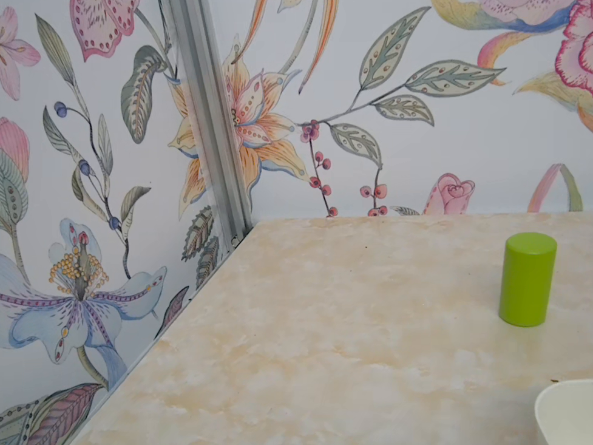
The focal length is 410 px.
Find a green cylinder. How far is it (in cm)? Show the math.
Pixel: (529, 257)
Edges: (522, 326), (532, 232)
Apparent size = sqrt((532 - 522)^2 + (326 - 232)^2) = 95 px
Physical size: about 6.2 cm
Distance = focal length * physical size / apparent size = 410 * 6.2 / 95 = 26.8 cm
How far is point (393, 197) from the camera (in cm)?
51.1
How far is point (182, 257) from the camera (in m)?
0.513
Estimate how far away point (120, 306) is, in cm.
41.8
